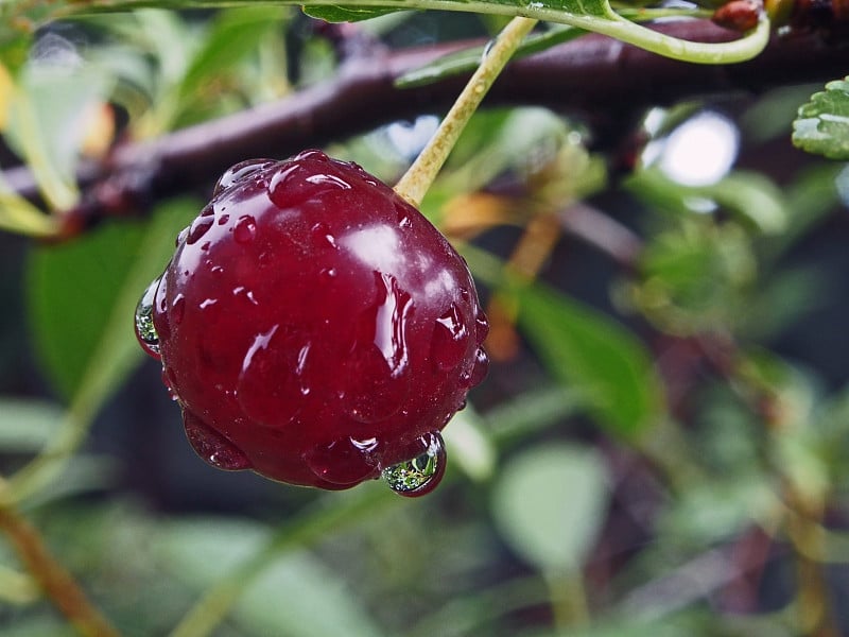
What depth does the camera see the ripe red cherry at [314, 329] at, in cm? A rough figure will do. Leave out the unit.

7

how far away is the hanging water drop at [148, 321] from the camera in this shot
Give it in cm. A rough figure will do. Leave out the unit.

8

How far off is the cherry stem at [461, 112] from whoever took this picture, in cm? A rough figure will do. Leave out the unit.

7

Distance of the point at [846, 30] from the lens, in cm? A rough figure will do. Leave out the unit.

7

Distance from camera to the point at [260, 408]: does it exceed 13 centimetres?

No

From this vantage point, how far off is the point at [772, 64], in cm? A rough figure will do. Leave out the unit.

8

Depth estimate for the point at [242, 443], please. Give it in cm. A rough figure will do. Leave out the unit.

7

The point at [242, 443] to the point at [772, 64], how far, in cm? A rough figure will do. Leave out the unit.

4

